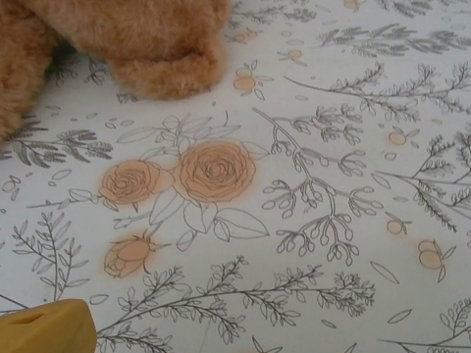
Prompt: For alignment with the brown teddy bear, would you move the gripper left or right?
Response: Left.

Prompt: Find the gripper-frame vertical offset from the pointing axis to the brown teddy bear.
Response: 0.064 m up.

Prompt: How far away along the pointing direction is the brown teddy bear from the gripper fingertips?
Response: Approx. 0.141 m.

